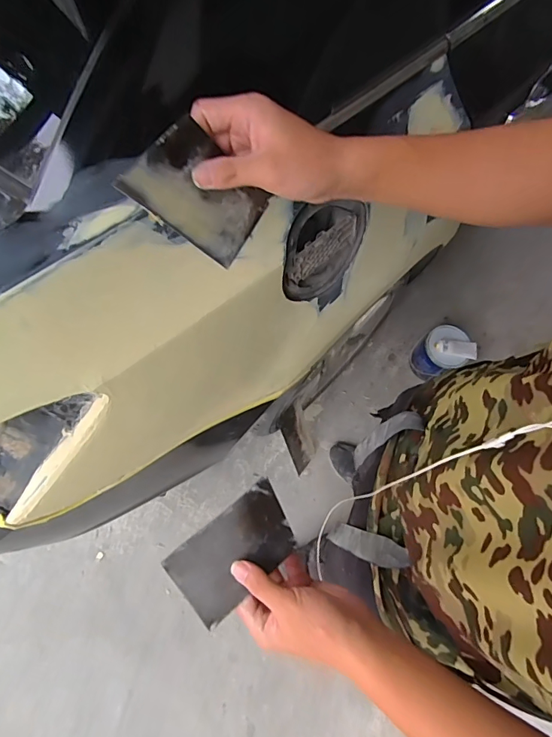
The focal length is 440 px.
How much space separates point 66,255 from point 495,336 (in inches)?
58.52

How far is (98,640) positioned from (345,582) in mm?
925

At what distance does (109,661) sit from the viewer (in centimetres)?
115.6

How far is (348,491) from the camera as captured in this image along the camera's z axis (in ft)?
4.297

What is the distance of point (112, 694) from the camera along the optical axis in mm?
1129

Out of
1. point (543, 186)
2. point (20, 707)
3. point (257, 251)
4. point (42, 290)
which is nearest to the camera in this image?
point (543, 186)

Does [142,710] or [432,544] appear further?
[142,710]

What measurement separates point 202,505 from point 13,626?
57.0cm

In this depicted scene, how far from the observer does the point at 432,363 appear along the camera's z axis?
136.4cm

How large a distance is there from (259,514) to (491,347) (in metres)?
1.378

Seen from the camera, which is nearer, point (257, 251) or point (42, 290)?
point (42, 290)

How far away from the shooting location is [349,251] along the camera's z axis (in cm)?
66.8

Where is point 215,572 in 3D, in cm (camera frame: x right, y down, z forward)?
(-5.6, 18.9, 40.4)

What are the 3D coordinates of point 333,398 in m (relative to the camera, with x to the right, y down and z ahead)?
(0.190, 0.097, 1.431)

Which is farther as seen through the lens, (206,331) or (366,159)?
(206,331)

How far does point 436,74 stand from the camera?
590 mm

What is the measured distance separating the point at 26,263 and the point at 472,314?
146.1 cm

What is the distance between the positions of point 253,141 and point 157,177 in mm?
79

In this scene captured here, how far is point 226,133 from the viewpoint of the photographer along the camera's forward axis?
1.142 feet

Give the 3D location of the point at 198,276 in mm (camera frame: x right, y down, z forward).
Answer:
(-89, -105, 498)

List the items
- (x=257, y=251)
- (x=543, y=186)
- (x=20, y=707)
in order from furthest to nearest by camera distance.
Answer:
1. (x=20, y=707)
2. (x=257, y=251)
3. (x=543, y=186)

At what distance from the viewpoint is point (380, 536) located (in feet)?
1.603

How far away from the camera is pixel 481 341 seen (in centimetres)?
155.6
